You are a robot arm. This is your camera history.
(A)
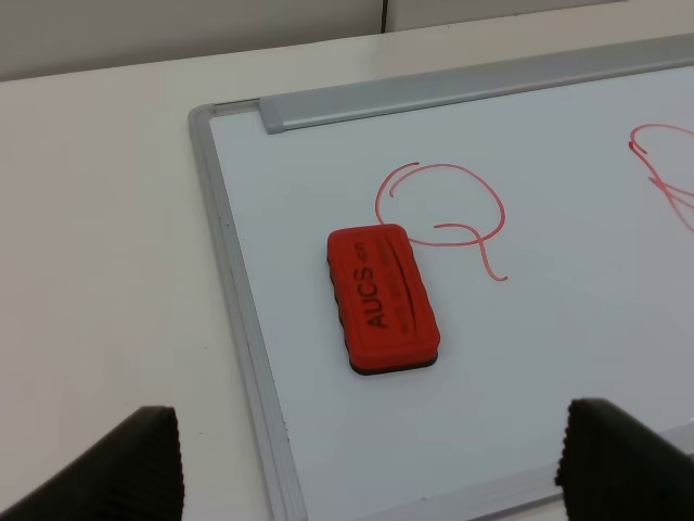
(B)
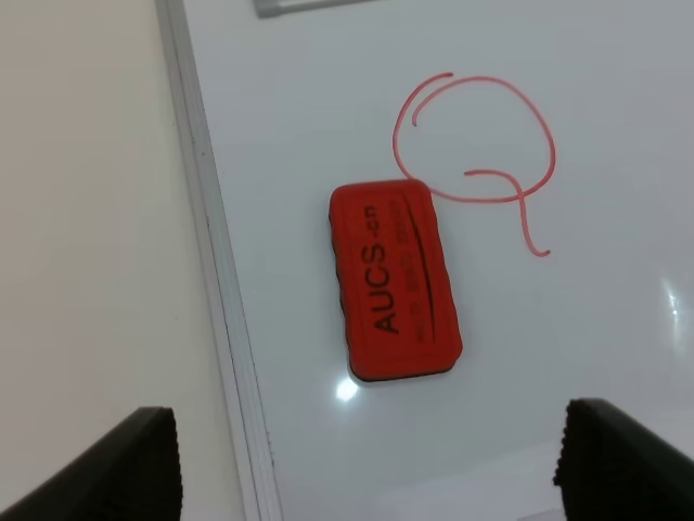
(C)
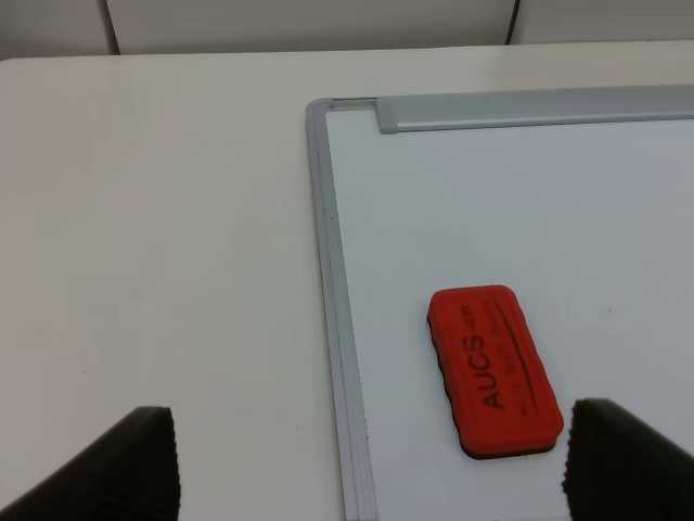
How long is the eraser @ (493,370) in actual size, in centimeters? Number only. 11.3
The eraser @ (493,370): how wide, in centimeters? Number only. 5.9
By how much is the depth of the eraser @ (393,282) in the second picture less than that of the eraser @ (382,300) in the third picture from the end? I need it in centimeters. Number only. 8.2
